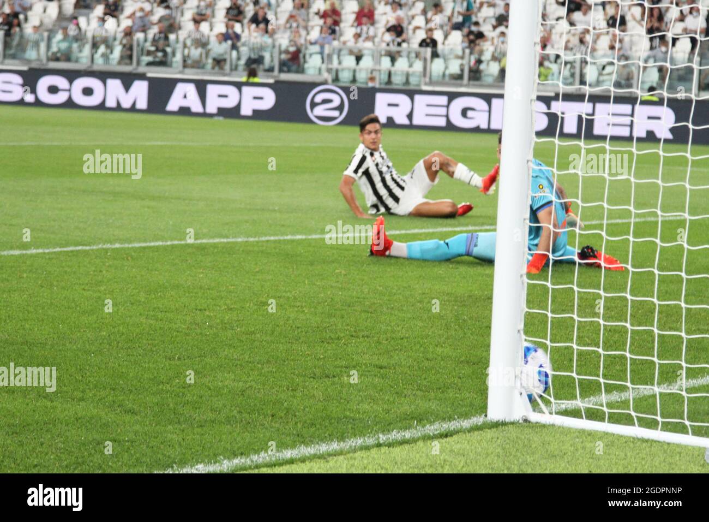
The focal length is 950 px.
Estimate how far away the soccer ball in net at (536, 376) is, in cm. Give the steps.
Edges: (532, 344), (530, 403)
Physical span ≈ 25.1 cm
Span in the image = √((532 - 530)² + (403 - 344)²) = 59 px
Depth = focal length × physical span / span in the image = 950 × 25.1 / 59 = 404.2 cm
